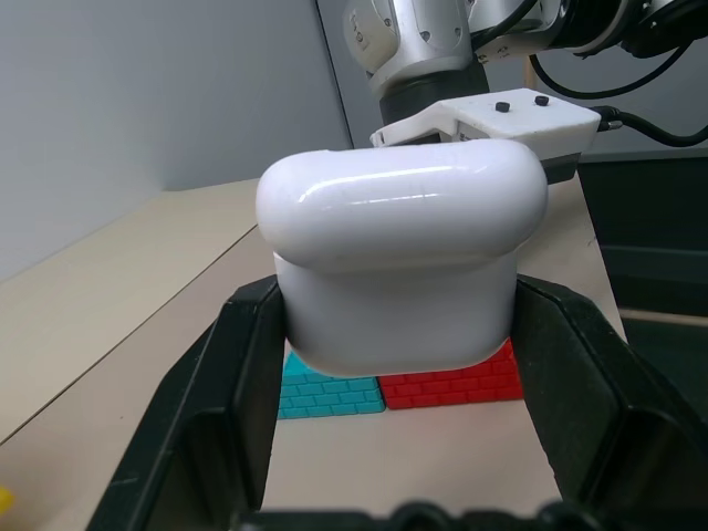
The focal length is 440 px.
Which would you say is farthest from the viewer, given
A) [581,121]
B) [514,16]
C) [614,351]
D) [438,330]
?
[514,16]

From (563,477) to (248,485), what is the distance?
0.168 ft

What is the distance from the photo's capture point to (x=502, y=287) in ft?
0.283

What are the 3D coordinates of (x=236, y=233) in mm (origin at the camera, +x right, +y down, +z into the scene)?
(-147, -41, 545)

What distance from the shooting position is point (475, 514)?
0.048m

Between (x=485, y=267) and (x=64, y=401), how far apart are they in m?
0.344

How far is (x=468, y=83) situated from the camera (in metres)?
0.246

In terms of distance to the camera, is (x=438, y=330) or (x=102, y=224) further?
(x=102, y=224)

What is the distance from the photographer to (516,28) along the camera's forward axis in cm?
27.5

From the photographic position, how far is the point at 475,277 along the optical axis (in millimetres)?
84

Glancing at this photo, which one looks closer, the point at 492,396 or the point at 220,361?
the point at 220,361

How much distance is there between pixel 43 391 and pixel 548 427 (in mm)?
380

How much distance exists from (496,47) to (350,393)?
0.240 metres

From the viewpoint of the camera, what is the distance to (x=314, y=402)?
23.4 cm

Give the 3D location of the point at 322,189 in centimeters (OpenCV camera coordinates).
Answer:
(-0.5, -1.3, 7.3)

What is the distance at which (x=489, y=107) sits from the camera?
0.191m

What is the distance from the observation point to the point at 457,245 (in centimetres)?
7.4

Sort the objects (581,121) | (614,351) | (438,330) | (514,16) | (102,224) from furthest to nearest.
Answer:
(102,224) > (514,16) > (581,121) > (438,330) > (614,351)

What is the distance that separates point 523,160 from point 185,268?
46.5 cm

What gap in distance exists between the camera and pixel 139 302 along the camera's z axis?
17.01 inches

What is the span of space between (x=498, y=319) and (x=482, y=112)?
127 mm

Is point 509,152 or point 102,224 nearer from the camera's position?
point 509,152

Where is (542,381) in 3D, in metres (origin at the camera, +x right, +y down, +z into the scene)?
(0.035, 0.021, 0.079)
